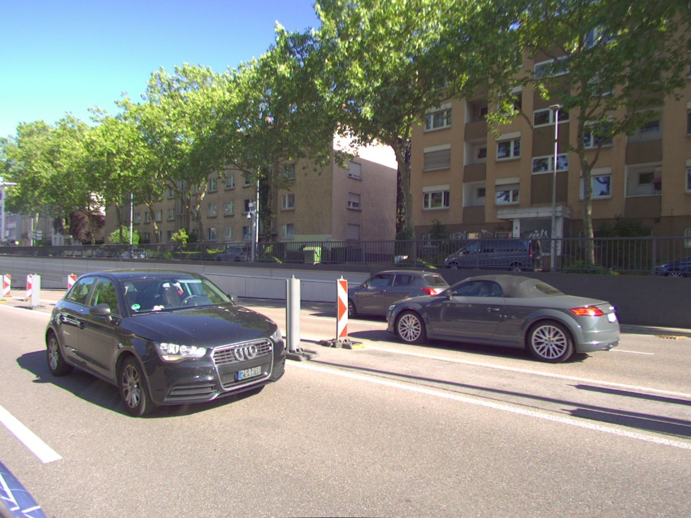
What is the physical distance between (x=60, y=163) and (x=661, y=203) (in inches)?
2368

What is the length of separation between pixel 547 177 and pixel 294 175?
897 inches

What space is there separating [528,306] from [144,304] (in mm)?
5929

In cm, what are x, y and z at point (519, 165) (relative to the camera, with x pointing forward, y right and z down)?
(2667, 1069, -562)

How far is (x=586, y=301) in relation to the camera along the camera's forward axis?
21.4ft

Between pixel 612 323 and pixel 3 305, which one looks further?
pixel 3 305

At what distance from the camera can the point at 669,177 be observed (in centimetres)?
2185

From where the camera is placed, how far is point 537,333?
6777 mm

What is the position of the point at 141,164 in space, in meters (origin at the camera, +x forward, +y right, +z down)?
(34.48, -16.50, -7.40)

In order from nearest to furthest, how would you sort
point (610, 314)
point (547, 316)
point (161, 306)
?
point (161, 306)
point (610, 314)
point (547, 316)

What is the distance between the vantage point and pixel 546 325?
6688 millimetres

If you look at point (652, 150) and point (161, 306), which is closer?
point (161, 306)

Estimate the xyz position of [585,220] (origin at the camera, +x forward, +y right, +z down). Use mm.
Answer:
(24264, 13368, -2097)

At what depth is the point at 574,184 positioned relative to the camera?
24.6m

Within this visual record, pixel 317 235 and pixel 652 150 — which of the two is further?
pixel 317 235

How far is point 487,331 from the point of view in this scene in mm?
7244

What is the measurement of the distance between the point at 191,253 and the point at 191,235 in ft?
8.22

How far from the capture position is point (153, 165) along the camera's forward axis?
34939 mm

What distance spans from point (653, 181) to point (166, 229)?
168ft

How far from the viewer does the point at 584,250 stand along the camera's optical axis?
956 inches

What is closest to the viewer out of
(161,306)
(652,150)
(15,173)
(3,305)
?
(161,306)

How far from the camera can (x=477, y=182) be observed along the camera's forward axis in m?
28.4

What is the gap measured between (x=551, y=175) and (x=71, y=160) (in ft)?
158
